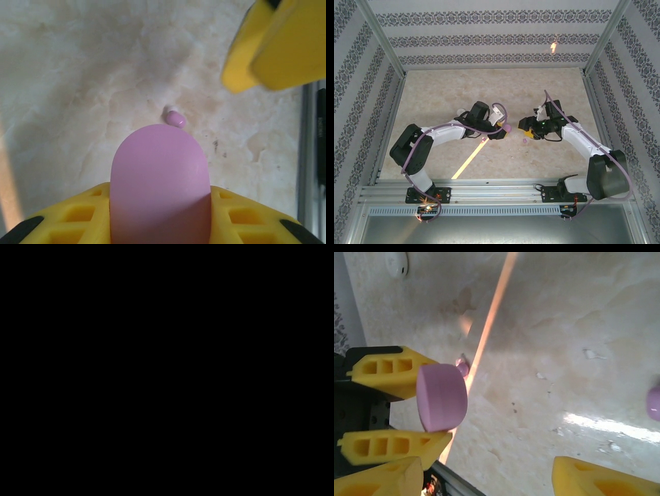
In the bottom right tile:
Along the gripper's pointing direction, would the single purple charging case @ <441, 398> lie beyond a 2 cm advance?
yep
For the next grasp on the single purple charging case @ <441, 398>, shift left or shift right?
left
